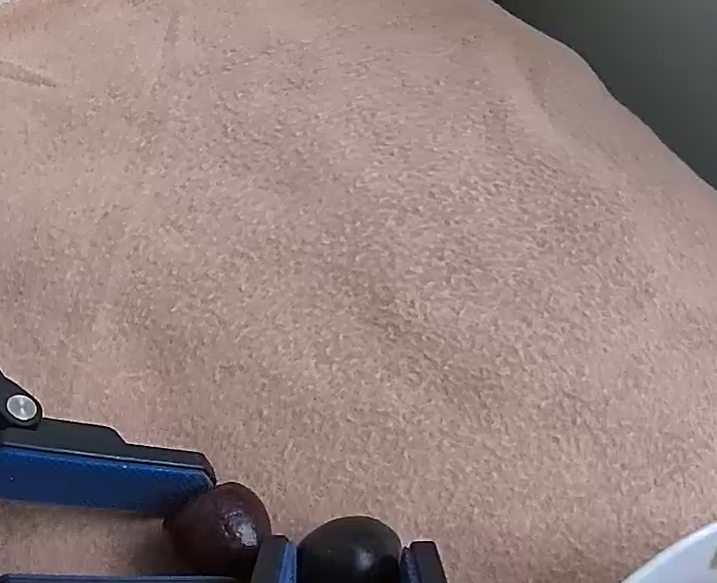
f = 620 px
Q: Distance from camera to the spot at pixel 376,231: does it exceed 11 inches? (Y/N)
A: N
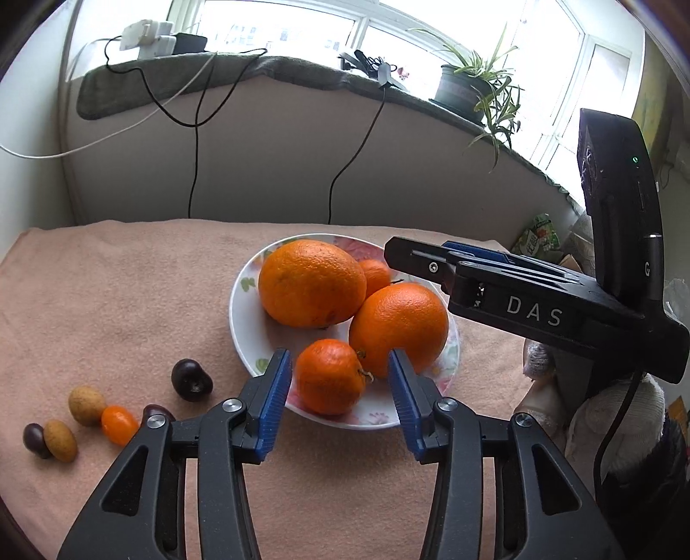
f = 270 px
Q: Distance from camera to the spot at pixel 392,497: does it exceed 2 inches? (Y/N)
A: Y
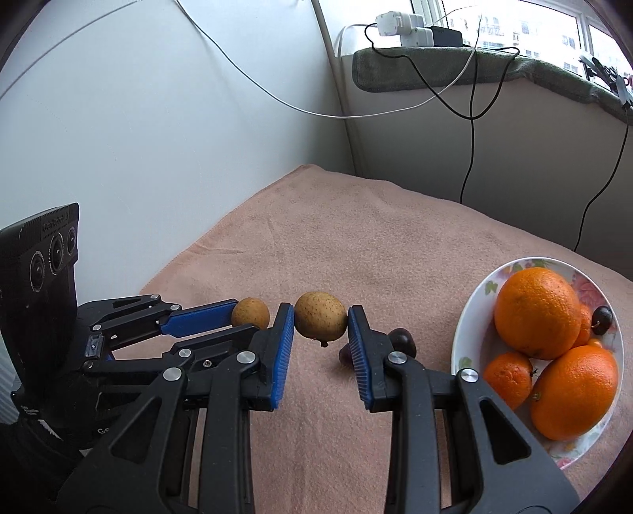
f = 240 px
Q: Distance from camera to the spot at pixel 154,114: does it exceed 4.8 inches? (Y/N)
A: Y
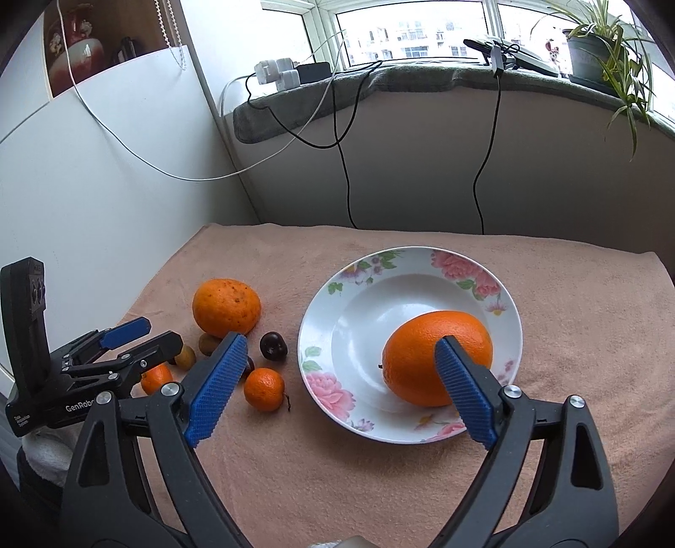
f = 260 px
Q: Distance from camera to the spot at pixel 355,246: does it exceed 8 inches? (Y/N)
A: Y
